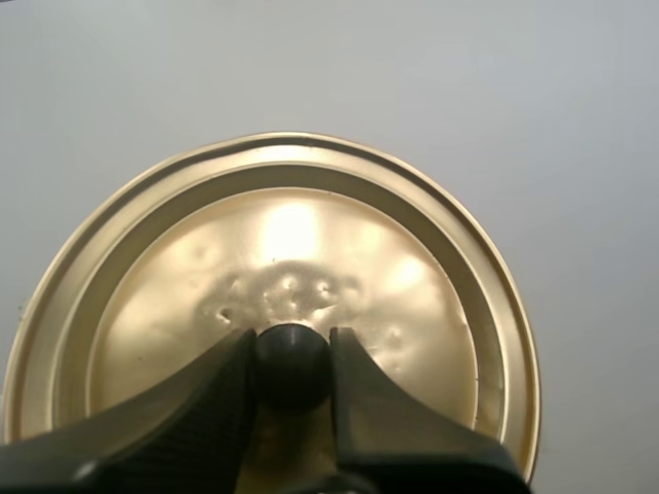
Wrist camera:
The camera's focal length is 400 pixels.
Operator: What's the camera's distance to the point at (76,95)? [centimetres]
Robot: 25.2 cm.
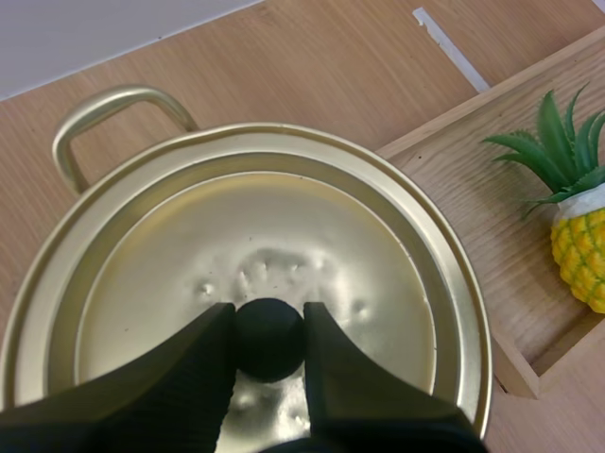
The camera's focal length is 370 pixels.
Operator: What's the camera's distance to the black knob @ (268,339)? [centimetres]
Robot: 11.2 cm.
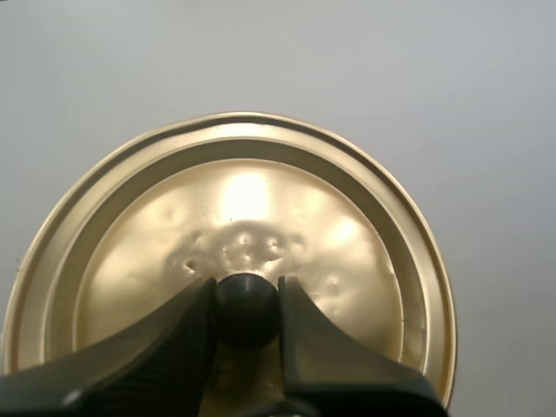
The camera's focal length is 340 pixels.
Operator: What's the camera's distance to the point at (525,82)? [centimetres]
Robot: 33.1 cm.
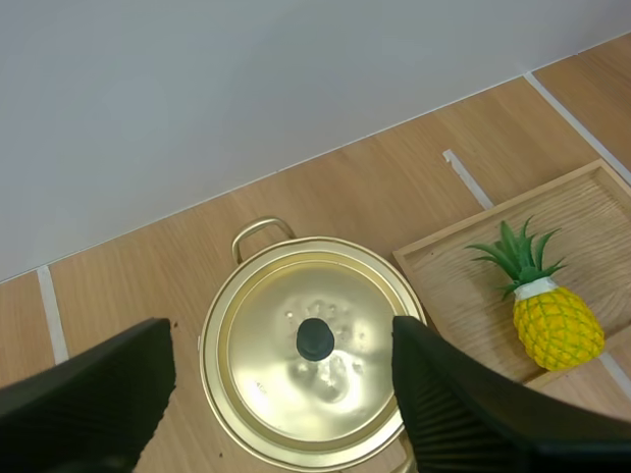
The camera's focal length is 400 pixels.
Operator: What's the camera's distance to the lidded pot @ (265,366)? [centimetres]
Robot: 29.1 cm.
